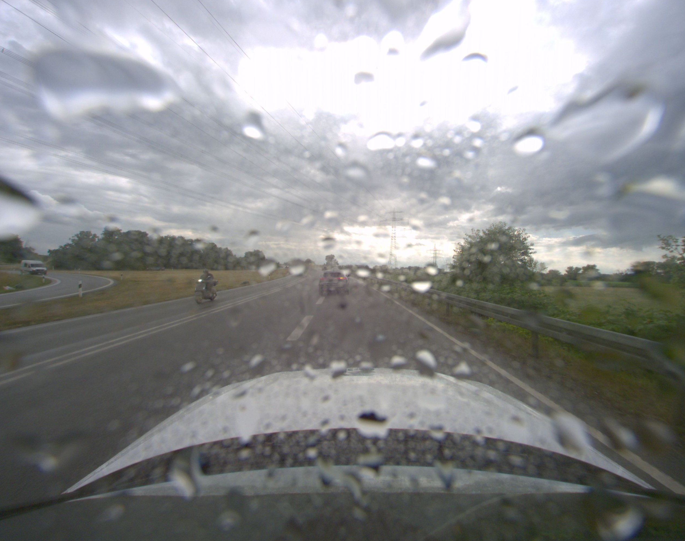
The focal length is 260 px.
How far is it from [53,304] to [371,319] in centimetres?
1734

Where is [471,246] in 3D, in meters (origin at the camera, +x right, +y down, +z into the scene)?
(7.38, -1.37, 14.81)

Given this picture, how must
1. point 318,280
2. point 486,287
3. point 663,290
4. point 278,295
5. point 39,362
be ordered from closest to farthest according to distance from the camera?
1. point 39,362
2. point 663,290
3. point 486,287
4. point 318,280
5. point 278,295

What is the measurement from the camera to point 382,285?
23396 mm

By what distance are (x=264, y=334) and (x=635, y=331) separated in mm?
8403

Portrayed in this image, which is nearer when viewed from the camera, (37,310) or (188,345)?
(188,345)

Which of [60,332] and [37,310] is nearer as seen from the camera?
[60,332]

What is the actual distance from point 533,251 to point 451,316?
31.6 ft

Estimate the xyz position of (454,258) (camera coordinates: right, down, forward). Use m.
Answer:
(6.94, -0.71, 15.94)

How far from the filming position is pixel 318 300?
14.1m

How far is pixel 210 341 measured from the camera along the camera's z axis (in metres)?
6.00

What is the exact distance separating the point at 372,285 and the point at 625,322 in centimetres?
1804

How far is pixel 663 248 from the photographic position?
683 centimetres

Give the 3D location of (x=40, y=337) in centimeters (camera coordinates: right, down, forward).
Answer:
(-756, 167, 685)

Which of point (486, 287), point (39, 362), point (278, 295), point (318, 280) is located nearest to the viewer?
point (39, 362)

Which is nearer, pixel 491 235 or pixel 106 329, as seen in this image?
pixel 106 329

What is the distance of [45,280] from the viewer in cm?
4003

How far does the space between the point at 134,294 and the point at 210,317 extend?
1553 cm

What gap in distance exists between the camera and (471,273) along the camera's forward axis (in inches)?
632

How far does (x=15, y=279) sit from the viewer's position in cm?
3504

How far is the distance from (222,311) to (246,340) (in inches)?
198

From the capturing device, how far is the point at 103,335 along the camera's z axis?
6967mm

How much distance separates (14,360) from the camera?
16.3 feet
